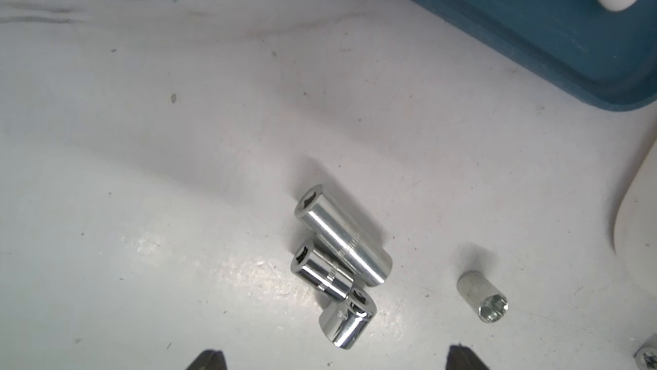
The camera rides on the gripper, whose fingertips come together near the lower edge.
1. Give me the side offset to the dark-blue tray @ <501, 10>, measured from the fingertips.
Right by 0.07 metres.
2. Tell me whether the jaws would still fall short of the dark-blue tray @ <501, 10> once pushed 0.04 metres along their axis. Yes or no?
Yes.
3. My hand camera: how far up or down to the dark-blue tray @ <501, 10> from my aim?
Up by 0.08 metres.
